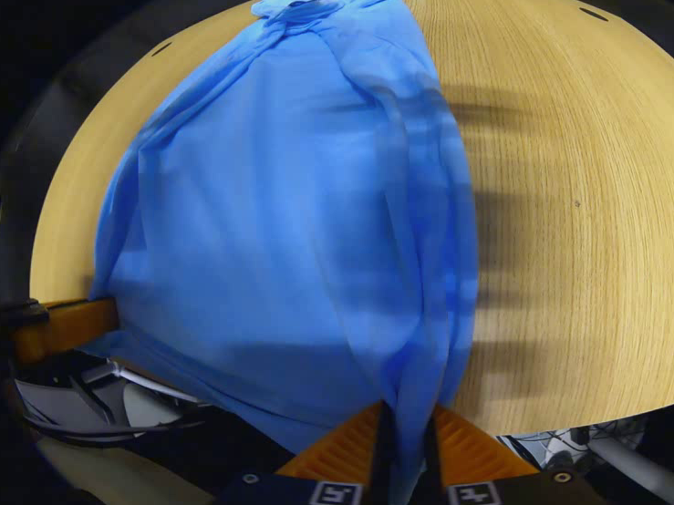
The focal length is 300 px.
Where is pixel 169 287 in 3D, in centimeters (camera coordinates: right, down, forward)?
(-11.0, 2.1, 16.5)

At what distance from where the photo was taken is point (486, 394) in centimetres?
10.2

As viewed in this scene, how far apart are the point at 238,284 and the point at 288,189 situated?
0.062 metres

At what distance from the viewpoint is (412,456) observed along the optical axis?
0.095 m

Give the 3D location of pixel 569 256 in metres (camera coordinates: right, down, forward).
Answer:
(0.105, -0.001, 0.103)

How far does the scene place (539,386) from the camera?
3.73 inches

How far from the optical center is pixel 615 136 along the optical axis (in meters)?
0.106

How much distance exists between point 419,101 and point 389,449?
19.1 centimetres

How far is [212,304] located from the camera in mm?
153

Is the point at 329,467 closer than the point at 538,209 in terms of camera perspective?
Yes

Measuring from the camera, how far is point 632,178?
0.321 feet

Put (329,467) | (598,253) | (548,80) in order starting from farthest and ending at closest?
(548,80), (598,253), (329,467)

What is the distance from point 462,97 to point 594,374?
0.186 metres

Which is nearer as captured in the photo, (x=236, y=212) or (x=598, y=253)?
(x=598, y=253)

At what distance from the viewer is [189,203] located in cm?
17.0

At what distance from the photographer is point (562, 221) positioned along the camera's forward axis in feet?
0.352

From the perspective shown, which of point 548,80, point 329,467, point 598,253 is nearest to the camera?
point 329,467

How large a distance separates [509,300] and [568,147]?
0.106m

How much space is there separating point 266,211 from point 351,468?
5.41 inches

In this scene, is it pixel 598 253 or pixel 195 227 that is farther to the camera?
pixel 195 227

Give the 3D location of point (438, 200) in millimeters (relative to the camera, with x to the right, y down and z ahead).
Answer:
(44, -27, 123)

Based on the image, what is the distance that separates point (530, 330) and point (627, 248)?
0.249 feet

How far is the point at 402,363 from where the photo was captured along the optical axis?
11.5cm
